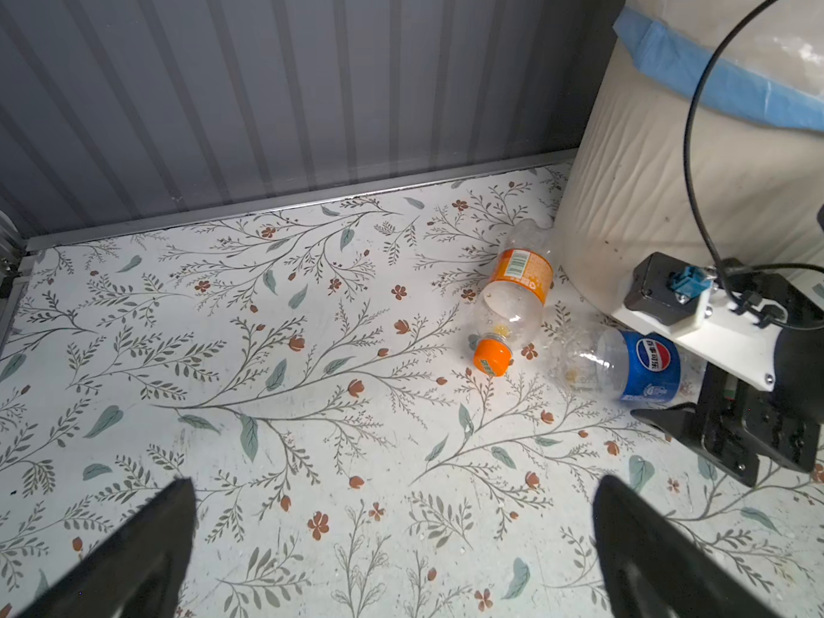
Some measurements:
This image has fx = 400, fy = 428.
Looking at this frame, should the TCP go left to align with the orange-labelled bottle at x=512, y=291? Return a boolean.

false

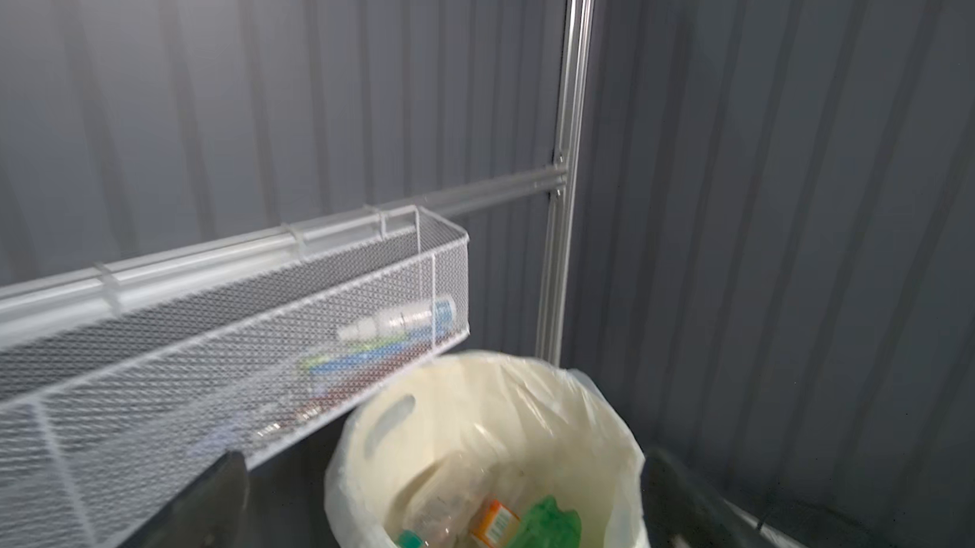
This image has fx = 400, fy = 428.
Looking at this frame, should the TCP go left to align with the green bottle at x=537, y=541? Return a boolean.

false

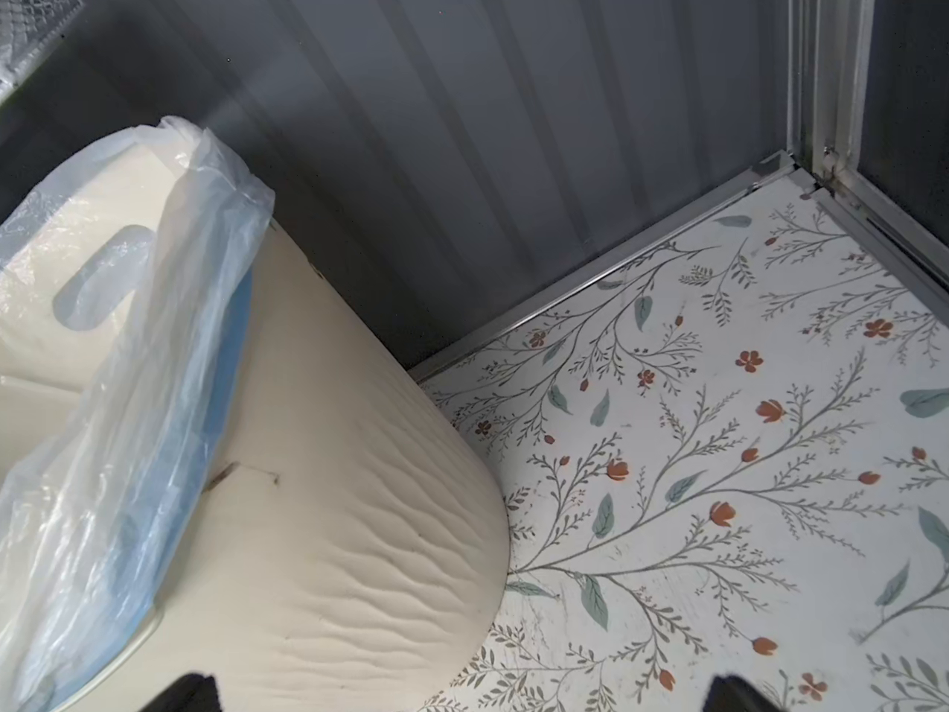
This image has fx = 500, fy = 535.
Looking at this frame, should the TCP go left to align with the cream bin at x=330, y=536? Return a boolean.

true

